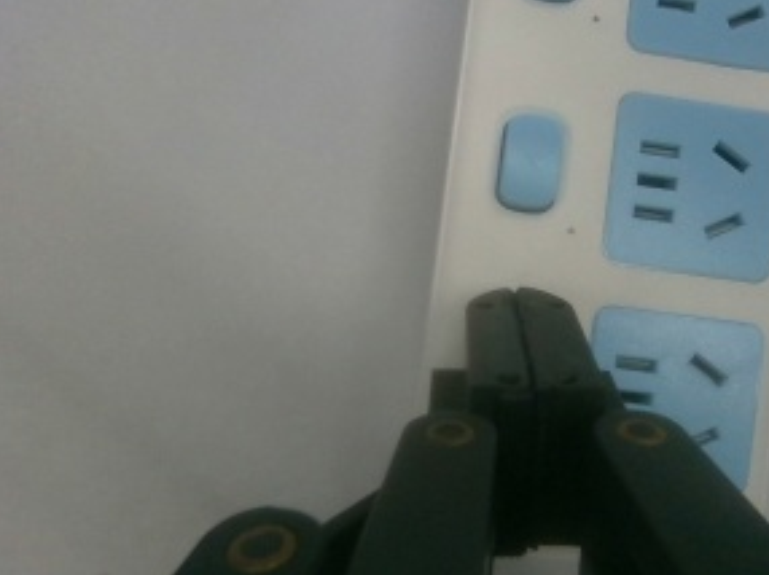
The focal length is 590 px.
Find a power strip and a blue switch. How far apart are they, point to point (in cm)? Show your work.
Power strip: pixel (622, 200), depth ≈ 11.3 cm
Blue switch: pixel (531, 135), depth ≈ 11.1 cm
Gap in the image plane ≈ 2.2 cm
Depth gap = 11.3 - 11.1 = 0.2 cm
Straight-line distance = sqrt(gap in the image plane^2 + depth gap^2) = sqrt(2.2^2 + 0.2^2) = 2.2 cm
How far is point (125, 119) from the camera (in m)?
0.137
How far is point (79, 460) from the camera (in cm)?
13.5
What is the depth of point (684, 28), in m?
0.115
